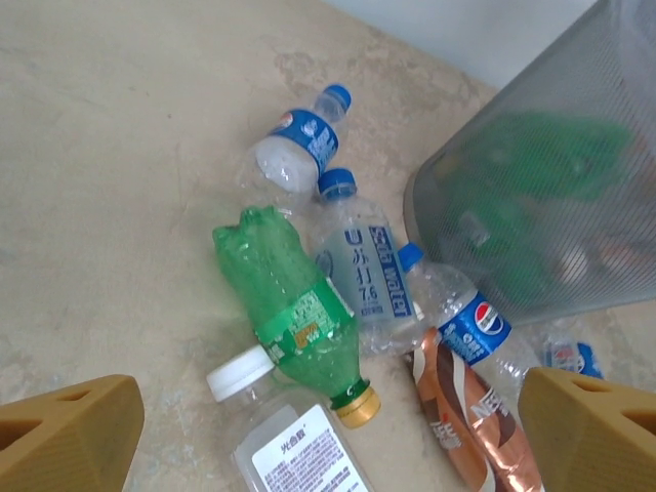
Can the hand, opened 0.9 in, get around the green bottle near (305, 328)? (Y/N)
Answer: N
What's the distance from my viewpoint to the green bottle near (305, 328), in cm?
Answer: About 24.7 cm
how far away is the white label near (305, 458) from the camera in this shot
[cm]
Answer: About 23.1 cm
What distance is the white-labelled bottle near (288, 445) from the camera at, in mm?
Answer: About 228 mm
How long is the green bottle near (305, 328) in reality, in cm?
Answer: About 15.2 cm
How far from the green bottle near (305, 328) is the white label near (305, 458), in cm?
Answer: About 7.4 cm
